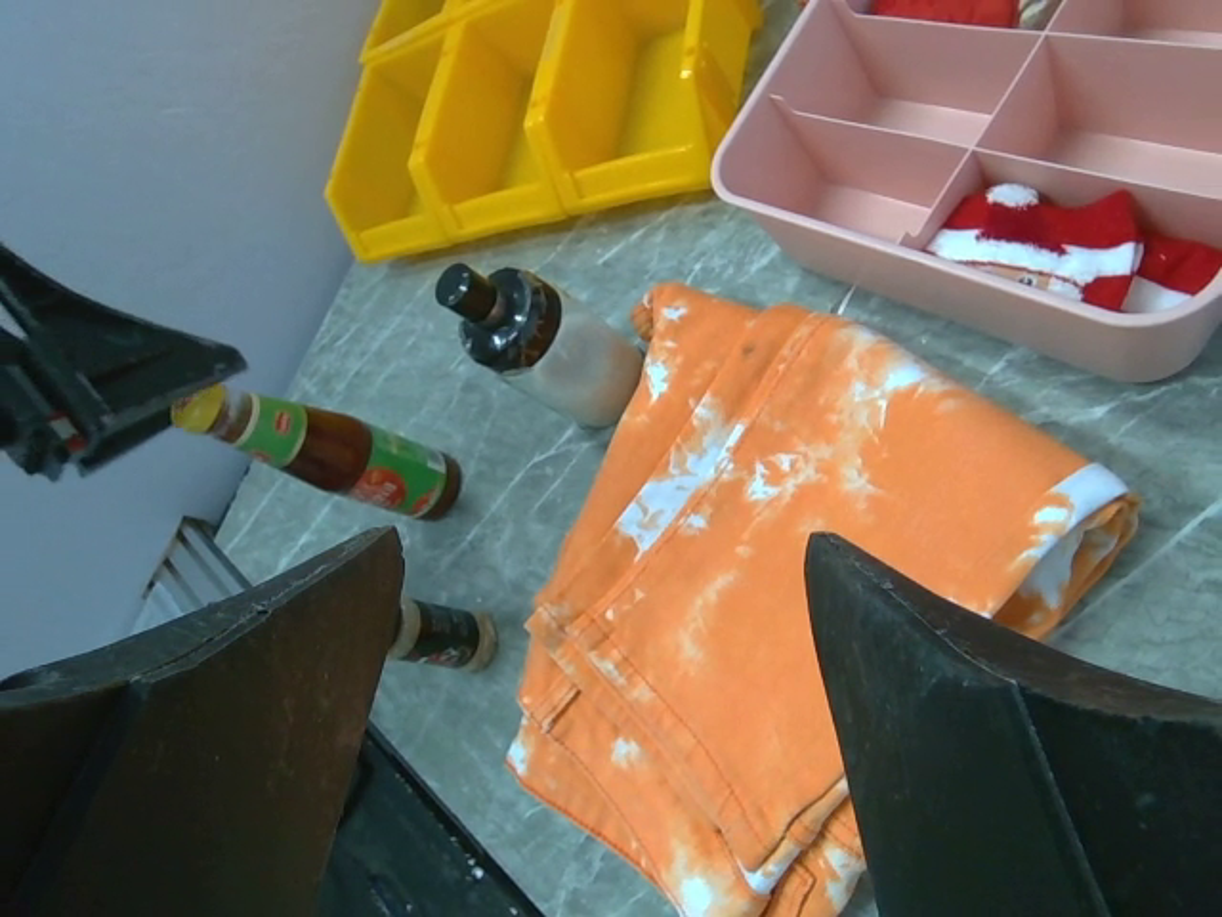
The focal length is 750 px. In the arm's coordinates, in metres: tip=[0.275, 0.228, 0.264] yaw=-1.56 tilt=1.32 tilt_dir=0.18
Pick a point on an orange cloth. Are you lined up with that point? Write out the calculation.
Orange cloth: at (778, 425)
Going straight down, the gripper lands at: (929, 673)
Offset right in the image ≈ -0.046 m
Offset up in the image ≈ 0.121 m
Image right, in the arm's axes = (cos(yaw), sin(yaw)) = (cos(-1.56), sin(-1.56)) = (0.011, -1.000)
Image up, in the arm's axes = (-sin(yaw), cos(yaw)) = (1.000, 0.011)
Move = offset right · image right + offset up · image up = -0.046 · (0.011, -1.000) + 0.121 · (1.000, 0.011) = (0.120, 0.047) m
Target = tip + move = (0.275, 0.228) + (0.120, 0.047) = (0.395, 0.275) m
Length of the move = √(0.120² + 0.047²) = 0.129 m
Lined up (within 0.02 m)? 0.129 ≥ 0.02, so no
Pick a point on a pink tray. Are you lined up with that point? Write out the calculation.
Pink tray: at (875, 85)
Going straight down, the gripper lands at: (929, 673)
Offset right in the image ≈ 0.025 m (measured parallel to the ground, though from here the point appears left of the landing spot)
Offset up in the image ≈ 0.324 m
Image right, in the arm's axes = (cos(yaw), sin(yaw)) = (cos(-1.56), sin(-1.56)) = (0.011, -1.000)
Image up, in the arm's axes = (-sin(yaw), cos(yaw)) = (1.000, 0.011)
Move = offset right · image right + offset up · image up = 0.025 · (0.011, -1.000) + 0.324 · (1.000, 0.011) = (0.324, -0.021) m
Target = tip + move = (0.275, 0.228) + (0.324, -0.021) = (0.599, 0.207) m
Length of the move = √(0.324² + (-0.021)²) = 0.325 m
Lined up (within 0.02 m)? 0.325 ≥ 0.02, so no
